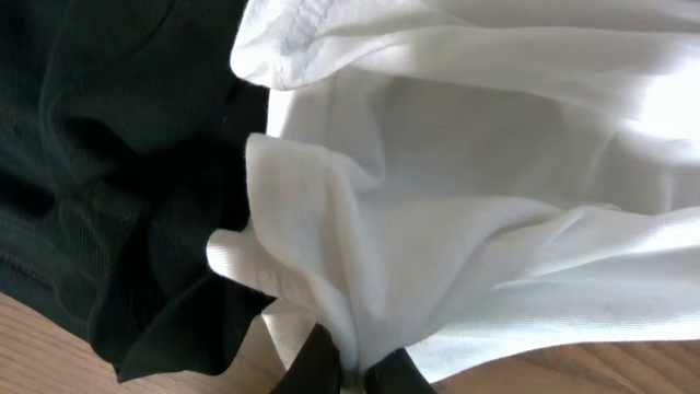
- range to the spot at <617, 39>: 110 millimeters
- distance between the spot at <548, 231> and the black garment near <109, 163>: 148 millimeters
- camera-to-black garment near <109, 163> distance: 110 millimeters
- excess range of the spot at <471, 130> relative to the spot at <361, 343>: 48 millimeters
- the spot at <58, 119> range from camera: 106 millimeters
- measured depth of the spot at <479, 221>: 122 millimeters
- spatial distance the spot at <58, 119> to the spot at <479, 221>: 137 millimeters
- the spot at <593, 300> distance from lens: 135 millimeters
